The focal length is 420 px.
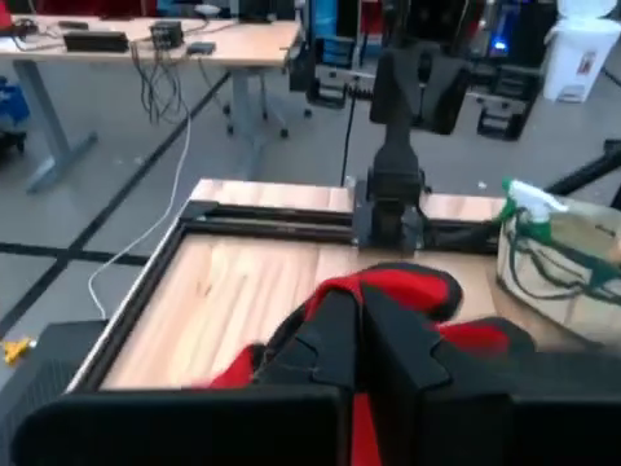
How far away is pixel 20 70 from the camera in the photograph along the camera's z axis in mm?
2273

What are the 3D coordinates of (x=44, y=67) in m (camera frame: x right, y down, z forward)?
(-2.566, -1.594, 4.077)

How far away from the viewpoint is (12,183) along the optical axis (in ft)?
8.290

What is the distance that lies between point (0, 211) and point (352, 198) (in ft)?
7.490

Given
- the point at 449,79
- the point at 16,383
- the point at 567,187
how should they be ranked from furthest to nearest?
the point at 16,383 > the point at 567,187 > the point at 449,79

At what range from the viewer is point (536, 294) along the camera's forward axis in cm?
58.2

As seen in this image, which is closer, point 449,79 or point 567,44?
point 449,79

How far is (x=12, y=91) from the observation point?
317.6 centimetres

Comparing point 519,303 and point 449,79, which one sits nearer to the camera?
point 449,79

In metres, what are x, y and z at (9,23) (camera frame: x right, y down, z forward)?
(-1.497, -1.041, 2.108)

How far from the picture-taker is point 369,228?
28.52 inches

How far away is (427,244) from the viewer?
72.3cm

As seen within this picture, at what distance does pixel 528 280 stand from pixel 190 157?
247.5 cm

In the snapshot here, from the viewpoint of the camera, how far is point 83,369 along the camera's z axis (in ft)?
1.768

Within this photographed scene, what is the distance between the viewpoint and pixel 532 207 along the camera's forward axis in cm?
57.1

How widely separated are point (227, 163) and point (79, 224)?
91.4 centimetres

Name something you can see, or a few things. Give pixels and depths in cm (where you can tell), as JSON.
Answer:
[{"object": "bag", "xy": [575, 272], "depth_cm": 51.7}, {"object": "red fabric", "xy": [409, 284]}]

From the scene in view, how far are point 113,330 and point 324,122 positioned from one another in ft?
9.135
